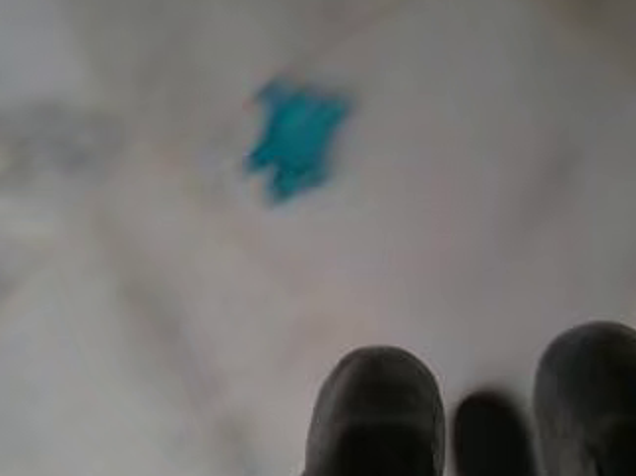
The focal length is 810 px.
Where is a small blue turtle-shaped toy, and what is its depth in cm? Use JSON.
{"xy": [306, 117], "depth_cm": 62.9}
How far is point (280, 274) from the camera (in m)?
0.644
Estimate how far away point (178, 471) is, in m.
0.662
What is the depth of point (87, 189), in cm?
67.6
